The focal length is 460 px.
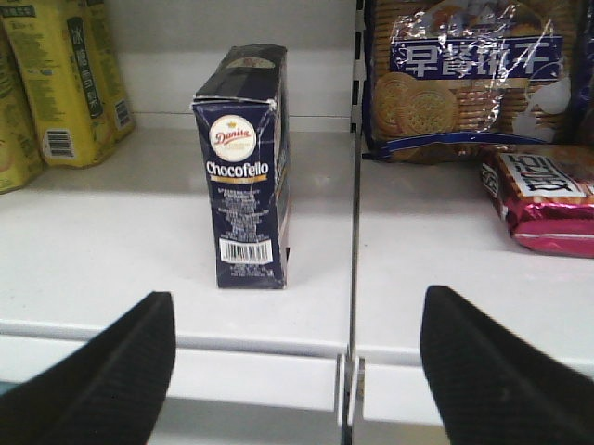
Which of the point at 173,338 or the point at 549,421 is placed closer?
the point at 549,421

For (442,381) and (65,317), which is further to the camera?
(65,317)

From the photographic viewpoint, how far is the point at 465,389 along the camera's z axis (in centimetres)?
9.5

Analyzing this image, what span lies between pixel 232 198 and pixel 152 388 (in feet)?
0.507

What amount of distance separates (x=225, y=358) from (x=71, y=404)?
205 millimetres

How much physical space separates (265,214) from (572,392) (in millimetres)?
195

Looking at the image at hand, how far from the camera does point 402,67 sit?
0.412m

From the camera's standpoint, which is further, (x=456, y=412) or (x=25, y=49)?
(x=25, y=49)

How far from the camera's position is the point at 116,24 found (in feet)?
1.667

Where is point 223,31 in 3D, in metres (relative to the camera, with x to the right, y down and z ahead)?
(-0.082, -0.193, 0.504)

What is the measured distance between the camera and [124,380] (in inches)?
3.42

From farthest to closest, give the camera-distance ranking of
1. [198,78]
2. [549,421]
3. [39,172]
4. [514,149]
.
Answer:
[198,78]
[39,172]
[514,149]
[549,421]

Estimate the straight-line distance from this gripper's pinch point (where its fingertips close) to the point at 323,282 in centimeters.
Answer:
17.4

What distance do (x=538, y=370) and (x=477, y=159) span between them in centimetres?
37.6

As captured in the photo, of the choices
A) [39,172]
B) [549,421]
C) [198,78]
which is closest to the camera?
[549,421]

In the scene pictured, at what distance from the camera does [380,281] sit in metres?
0.284

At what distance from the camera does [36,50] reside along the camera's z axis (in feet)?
1.314

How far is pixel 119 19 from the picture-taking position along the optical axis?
505 millimetres

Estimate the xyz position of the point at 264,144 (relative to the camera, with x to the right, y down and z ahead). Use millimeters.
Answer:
(-17, -33, 235)

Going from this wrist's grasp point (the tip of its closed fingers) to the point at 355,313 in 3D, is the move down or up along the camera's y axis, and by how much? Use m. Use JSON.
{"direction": "down", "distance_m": 0.030}

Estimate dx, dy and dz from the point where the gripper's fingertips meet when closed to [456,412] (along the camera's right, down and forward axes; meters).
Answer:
(0.034, 0.014, -0.021)

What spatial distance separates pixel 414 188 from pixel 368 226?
0.077 meters

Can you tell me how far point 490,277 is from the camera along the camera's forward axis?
28.1cm

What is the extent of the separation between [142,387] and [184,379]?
17.8 cm

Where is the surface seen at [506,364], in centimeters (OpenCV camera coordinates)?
(3.7, 2.8, 8.2)

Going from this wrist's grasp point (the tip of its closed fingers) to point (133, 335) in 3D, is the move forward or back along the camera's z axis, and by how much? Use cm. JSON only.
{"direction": "back", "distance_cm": 2.9}

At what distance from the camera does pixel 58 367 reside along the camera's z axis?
0.262ft
